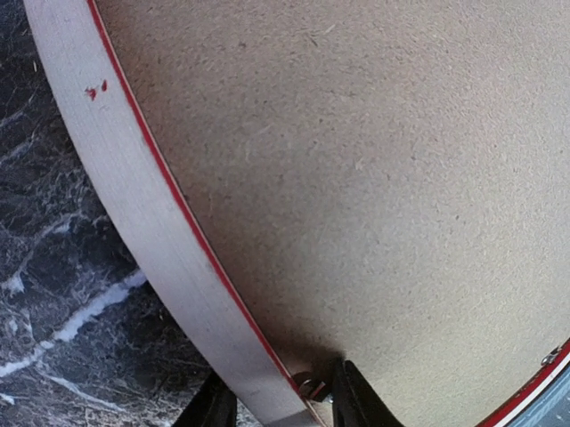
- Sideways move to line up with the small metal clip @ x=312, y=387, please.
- 0.4 inches to the right
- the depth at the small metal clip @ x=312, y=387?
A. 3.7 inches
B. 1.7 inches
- A.
